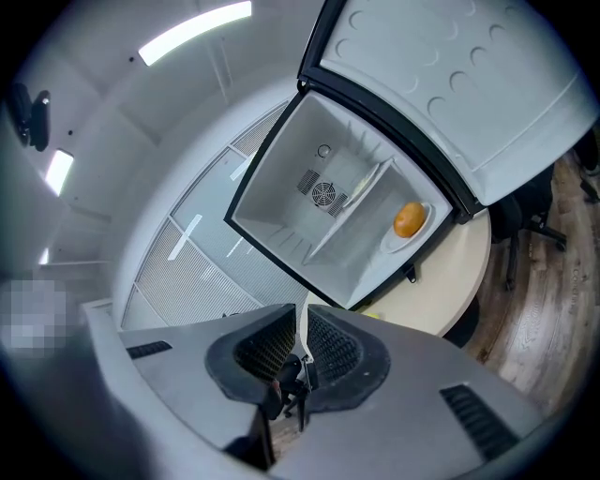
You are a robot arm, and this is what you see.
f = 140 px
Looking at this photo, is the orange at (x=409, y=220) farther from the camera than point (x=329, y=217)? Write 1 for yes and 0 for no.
0
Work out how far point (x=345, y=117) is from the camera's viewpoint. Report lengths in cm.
Roughly 23.2 cm
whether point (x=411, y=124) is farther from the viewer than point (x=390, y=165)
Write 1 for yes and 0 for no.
0
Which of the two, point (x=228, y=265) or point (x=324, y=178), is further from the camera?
Point (x=228, y=265)
